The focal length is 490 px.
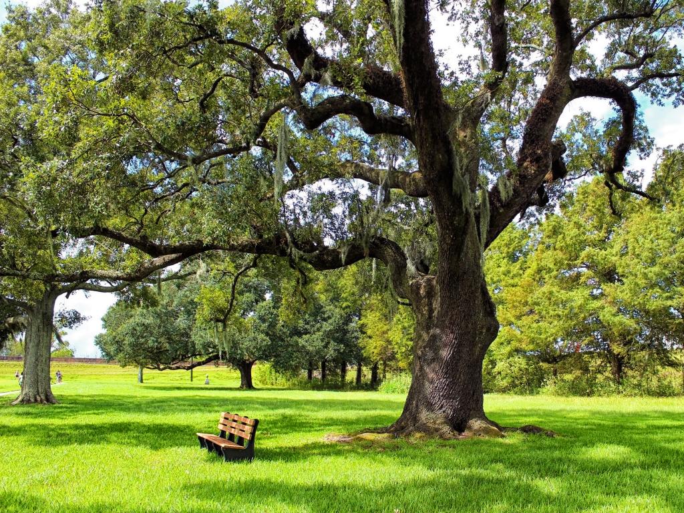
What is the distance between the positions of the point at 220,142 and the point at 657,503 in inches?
331

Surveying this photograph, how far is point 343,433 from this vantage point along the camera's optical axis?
945 centimetres

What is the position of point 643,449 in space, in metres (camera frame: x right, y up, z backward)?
(4.48, -2.86, -7.21)

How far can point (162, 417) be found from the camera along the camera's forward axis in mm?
12680

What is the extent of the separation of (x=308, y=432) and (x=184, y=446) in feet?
9.03

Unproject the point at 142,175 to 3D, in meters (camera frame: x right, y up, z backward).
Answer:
(-3.96, 1.61, -9.65)

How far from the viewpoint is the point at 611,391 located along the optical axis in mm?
22547

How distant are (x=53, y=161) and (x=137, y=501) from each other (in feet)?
19.1

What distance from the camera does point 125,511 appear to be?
4.16m

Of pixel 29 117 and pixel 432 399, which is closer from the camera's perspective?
pixel 432 399

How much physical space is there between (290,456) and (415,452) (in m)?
1.77

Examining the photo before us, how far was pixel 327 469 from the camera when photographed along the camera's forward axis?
587cm

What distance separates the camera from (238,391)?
96.5ft

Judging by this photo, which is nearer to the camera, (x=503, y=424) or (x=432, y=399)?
(x=432, y=399)

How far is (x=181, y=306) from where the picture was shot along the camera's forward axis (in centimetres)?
3344

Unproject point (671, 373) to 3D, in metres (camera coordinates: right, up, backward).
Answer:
(15.69, -5.58, -23.11)

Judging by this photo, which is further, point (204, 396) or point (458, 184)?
point (204, 396)

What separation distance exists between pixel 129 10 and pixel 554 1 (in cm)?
661

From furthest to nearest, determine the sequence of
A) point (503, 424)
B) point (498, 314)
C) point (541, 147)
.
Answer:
point (498, 314)
point (503, 424)
point (541, 147)

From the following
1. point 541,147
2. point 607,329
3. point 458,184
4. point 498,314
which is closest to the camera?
point 458,184

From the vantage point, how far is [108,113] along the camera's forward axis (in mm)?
7781

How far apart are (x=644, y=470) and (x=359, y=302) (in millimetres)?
29060

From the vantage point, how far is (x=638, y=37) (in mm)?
10250
